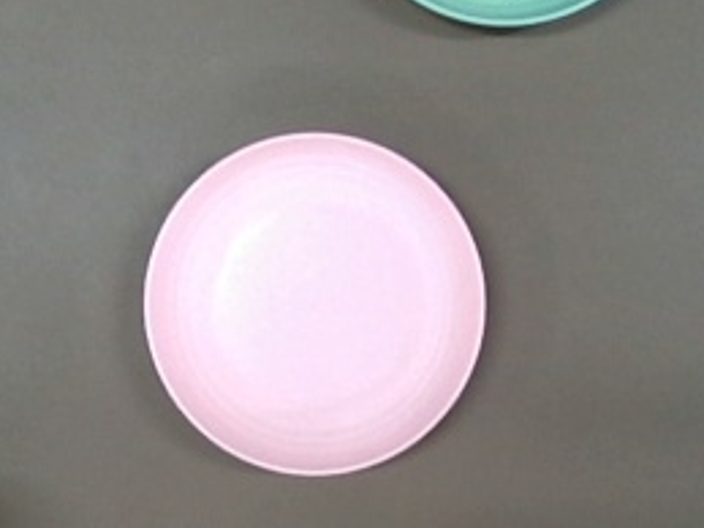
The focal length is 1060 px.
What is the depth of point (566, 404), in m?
0.641
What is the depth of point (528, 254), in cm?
63.0
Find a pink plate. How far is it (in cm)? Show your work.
Pixel: (316, 268)
Endpoints: (313, 134), (313, 474)
Apparent size = 474 - 134 = 340 px
Physical size ≈ 20.0 cm
Depth = focal length * physical size / apparent size = 1060 * 20.0 / 340 = 62.4 cm
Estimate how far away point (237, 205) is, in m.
0.623
